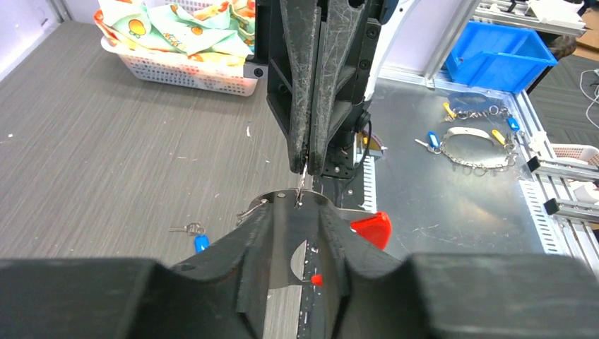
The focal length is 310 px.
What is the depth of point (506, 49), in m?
0.899
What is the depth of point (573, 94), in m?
2.430
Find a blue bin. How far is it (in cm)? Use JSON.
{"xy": [500, 56], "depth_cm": 77.7}
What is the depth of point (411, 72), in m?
0.859
